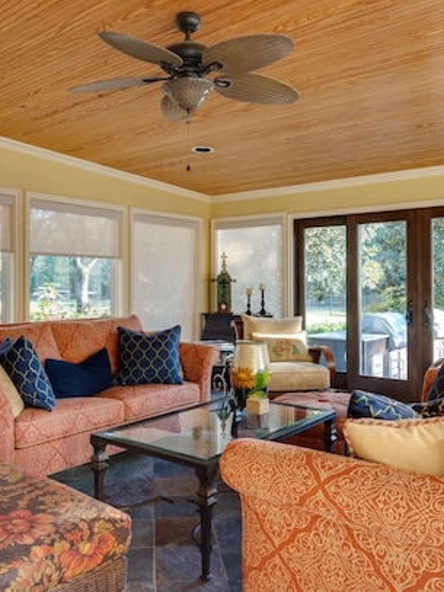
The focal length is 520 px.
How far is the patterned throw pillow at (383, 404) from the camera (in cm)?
163.4
